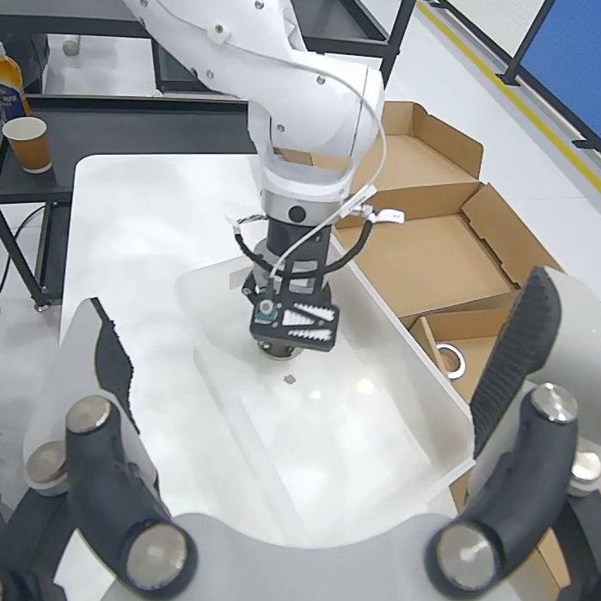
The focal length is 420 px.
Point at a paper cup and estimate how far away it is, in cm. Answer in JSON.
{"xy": [28, 137], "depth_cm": 76.9}
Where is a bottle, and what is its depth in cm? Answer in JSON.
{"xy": [2, 70], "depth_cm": 77.5}
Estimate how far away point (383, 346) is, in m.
0.461
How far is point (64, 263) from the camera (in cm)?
108.4
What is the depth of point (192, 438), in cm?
40.0
